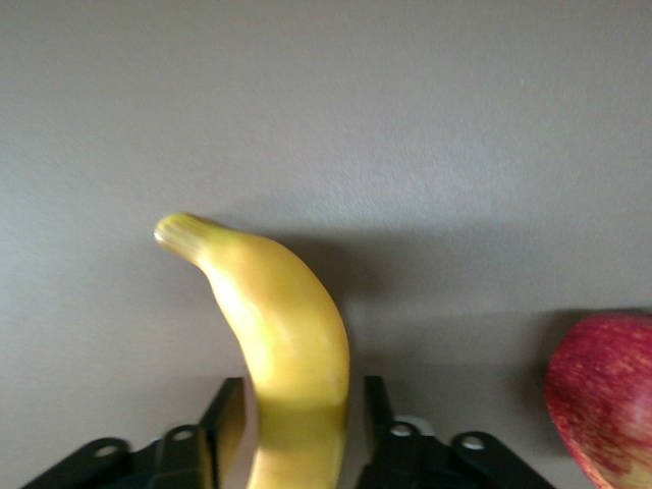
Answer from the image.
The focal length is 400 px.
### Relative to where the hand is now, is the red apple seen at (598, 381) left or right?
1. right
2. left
1

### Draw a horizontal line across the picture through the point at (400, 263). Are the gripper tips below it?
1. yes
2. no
1

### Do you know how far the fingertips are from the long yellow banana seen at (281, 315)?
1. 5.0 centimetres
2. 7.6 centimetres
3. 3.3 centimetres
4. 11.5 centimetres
1

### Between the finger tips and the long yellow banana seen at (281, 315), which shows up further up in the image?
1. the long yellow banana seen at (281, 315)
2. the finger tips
1

